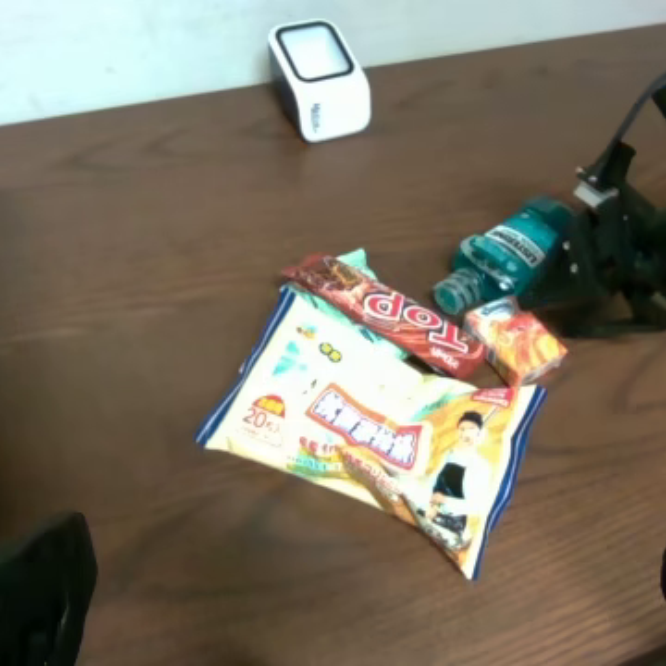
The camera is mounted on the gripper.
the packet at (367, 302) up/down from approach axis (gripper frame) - Down: 11.9 centimetres
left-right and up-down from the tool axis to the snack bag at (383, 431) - Right: 0.6 centimetres, down: 17.6 centimetres
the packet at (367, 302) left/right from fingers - Left: 0.6 centimetres
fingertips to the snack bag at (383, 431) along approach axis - 27.9 centimetres
